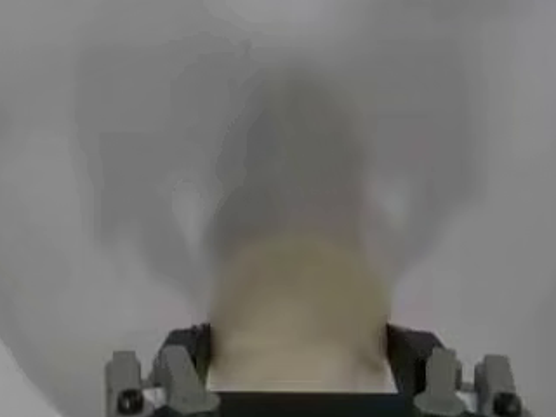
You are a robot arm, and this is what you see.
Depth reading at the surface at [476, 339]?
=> 0.270 meters
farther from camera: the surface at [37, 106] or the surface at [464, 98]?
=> The surface at [464, 98]
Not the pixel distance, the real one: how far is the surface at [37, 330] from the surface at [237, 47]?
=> 0.144 meters
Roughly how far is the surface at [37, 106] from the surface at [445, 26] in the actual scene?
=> 0.181 meters
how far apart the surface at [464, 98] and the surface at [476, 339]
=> 0.113 meters
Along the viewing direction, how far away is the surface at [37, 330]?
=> 0.233 meters
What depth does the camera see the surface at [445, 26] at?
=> 0.263 meters
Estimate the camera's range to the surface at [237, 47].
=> 0.247 meters
